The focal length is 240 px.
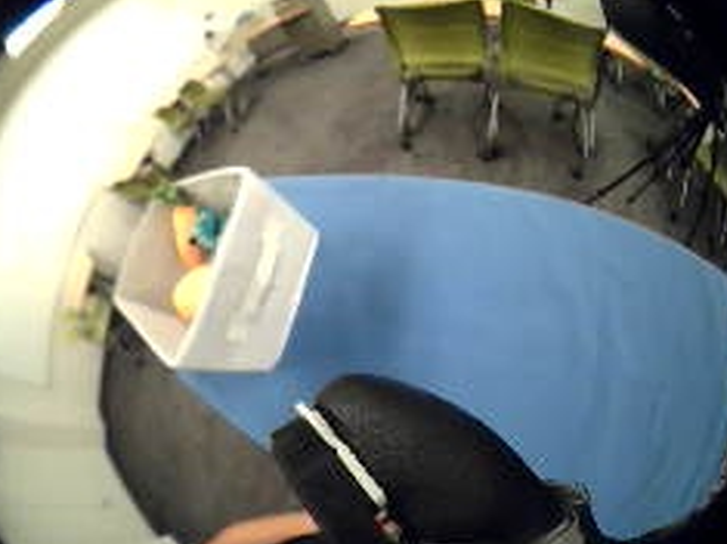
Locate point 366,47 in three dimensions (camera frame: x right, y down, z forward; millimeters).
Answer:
(145, -2376, 1947)

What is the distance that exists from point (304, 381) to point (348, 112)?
6.121 ft

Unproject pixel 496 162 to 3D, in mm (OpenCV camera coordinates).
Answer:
(722, -566, 1137)

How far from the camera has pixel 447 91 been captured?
1.404m

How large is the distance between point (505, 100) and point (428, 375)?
1.789 metres

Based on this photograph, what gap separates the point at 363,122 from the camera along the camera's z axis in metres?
1.505

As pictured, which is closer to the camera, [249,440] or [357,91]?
[249,440]

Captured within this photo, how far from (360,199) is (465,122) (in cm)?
135.4

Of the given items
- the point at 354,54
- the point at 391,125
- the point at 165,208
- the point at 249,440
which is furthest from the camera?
the point at 354,54

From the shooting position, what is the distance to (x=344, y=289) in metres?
0.347

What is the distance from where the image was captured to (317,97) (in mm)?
1811

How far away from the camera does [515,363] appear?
25.9cm

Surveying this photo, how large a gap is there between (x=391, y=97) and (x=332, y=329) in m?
1.827

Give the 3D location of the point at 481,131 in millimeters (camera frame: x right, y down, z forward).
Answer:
(715, -805, 1224)

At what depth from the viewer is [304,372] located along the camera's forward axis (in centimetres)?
32.3

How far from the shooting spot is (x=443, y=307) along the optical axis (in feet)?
0.990

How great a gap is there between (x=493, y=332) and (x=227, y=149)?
8.598ft

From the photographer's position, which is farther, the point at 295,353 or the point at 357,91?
the point at 357,91

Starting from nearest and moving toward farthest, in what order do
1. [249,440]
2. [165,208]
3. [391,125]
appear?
[165,208] → [249,440] → [391,125]

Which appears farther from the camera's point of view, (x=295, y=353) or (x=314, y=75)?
(x=314, y=75)

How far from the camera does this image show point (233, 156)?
1.894 metres

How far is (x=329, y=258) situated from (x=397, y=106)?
1.605 metres

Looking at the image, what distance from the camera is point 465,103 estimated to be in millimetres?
1323
